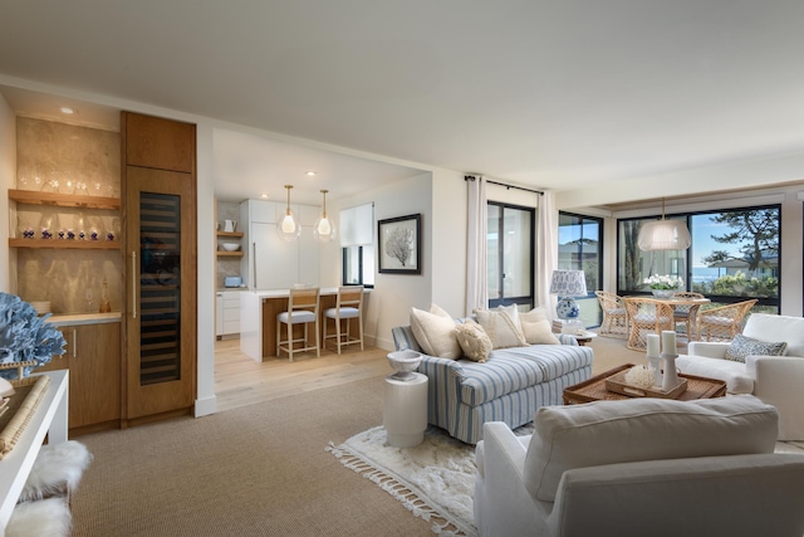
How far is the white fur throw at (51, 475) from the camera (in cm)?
133.5
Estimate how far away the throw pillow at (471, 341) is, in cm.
308.3
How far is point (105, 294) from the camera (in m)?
3.24
